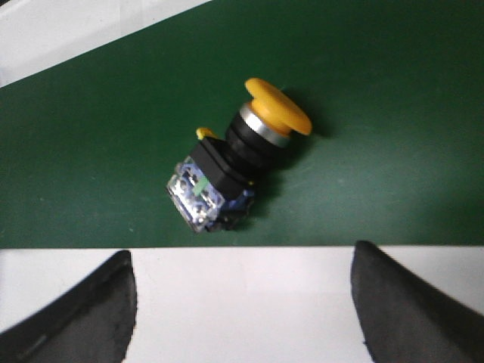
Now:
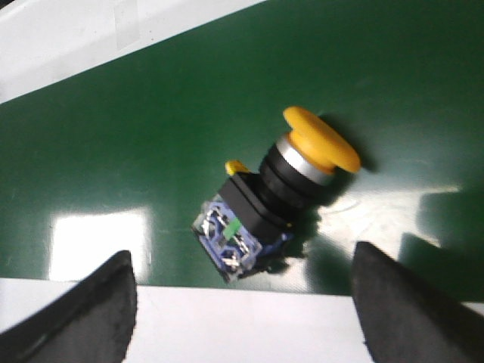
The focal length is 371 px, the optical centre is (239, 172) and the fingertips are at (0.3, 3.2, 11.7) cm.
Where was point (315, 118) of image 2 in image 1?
[274, 89]
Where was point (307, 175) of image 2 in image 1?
[265, 137]
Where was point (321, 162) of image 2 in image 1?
[278, 127]
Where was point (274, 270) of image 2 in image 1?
[240, 226]
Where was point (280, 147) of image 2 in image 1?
[243, 113]
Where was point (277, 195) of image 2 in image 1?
[239, 155]
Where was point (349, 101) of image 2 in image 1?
[308, 77]
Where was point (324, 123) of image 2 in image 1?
[282, 94]
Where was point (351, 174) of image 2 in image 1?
[306, 138]
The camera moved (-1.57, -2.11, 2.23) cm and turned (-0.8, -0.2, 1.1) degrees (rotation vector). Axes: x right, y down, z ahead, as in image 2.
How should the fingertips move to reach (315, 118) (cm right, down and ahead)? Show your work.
Same point in image 1: (274, 89)
Lens distortion: small
Without the rotation = (274, 89) rotated by (0.8, 0.2, -1.1) degrees = (274, 83)
Disparity in x = 274 - 315 = -41 px
Pixels from centre = 274 - 239 = 35 px
Depth = (focal length * move right - pixels from centre * move ahead) / disparity = (371 * (-1.57) - 35 * 2.23) / (-41) = (-582.47 - 78.05) / (-41) = -660.52 / (-41) = 16.1 cm
Right of the camera = (x - centre x) * depth / focal length = (315 - 239) * 16.1 / 371 = 3.3 cm
Down from the camera = (y - centre y) * depth / focal length = (118 - 172) * 16.1 / 371 = -2.3 cm
Offset = (right, down, depth) - fingertips = (3.3, -2.3, 16.1) - (0.3, 3.2, 11.7) = (3.0, -5.5, 4.4) cm
Between the fingers? no
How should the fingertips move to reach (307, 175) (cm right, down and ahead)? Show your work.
Same point in image 1: (265, 137)
Lens distortion: small
Without the rotation = (265, 137) rotated by (0.8, 0.2, -1.1) degrees = (266, 131)
Disparity in y = 131 - 175 = -44 px
Pixels from centre = 131 - 172 = -41 px
Depth = (focal length * move down - pixels from centre * move ahead) / disparity = (371 * (-2.11) - (-41) * 2.23) / (-44) = (-782.81 - (-91.43)) / (-44) = -691.38 / (-44) = 15.7 cm
Right of the camera = (x - centre x) * depth / focal length = (307 - 239) * 15.7 / 371 = 2.9 cm
Down from the camera = (y - centre y) * depth / focal length = (175 - 172) * 15.7 / 371 = 0.1 cm
Offset = (right, down, depth) - fingertips = (2.9, 0.1, 15.7) - (0.3, 3.2, 11.7) = (2.6, -3.1, 4.0) cm
Between the fingers? no
